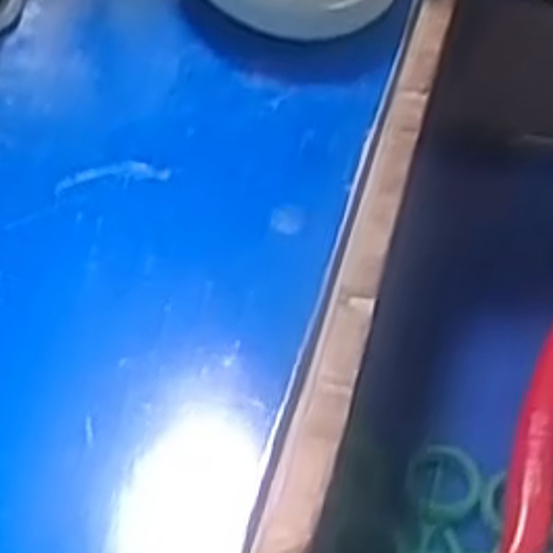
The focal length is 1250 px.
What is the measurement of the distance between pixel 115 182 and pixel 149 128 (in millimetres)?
16

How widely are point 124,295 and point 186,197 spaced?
0.098 feet

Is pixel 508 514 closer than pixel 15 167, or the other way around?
pixel 15 167

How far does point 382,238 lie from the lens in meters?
0.283

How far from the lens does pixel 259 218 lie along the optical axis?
28.1cm

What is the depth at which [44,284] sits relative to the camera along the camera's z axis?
0.890 ft

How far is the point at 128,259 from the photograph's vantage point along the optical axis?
0.272 metres

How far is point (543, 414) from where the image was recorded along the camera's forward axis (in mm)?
389

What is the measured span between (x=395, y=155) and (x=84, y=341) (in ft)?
0.283

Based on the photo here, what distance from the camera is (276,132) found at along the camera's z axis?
295 millimetres

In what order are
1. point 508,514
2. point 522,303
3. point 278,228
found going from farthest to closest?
point 522,303
point 508,514
point 278,228

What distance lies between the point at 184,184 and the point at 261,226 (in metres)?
0.020

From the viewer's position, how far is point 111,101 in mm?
295

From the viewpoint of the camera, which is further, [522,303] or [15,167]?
[522,303]

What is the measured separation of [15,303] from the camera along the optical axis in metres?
0.268

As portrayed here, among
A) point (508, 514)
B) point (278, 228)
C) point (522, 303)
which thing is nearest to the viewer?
point (278, 228)

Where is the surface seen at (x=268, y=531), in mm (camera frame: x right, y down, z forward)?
(-2, 50, 243)

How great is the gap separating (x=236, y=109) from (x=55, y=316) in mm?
68

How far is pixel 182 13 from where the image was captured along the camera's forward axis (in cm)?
30.6

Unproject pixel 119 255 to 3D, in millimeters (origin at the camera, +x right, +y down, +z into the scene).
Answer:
(-34, -5, 273)

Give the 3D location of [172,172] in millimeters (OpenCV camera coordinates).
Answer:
(-24, -24, 285)

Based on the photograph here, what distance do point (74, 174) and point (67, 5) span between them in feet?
0.171

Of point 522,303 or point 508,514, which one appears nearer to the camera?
point 508,514
